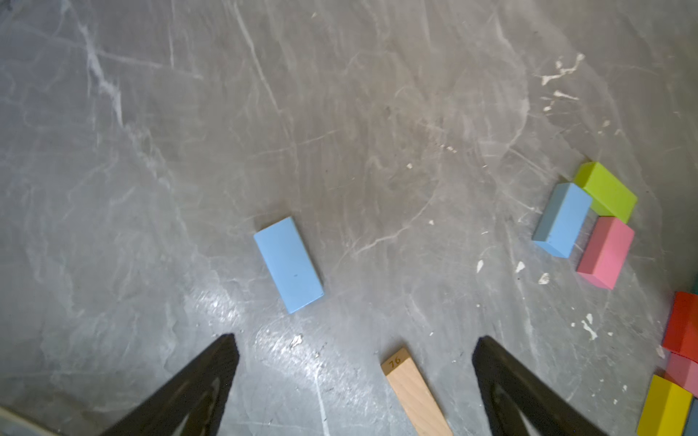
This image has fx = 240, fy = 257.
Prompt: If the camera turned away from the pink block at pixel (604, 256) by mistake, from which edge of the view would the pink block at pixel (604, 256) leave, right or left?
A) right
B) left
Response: A)

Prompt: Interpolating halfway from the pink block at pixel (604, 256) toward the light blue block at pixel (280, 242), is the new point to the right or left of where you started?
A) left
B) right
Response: A)

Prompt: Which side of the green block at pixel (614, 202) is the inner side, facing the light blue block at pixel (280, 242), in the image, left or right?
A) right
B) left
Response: B)

